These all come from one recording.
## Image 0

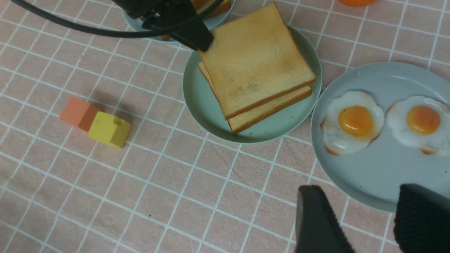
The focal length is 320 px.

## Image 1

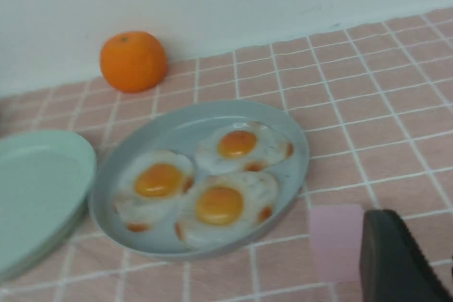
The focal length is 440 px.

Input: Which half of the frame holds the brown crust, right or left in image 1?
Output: left
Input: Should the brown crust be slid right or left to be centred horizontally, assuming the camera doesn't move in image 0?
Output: left
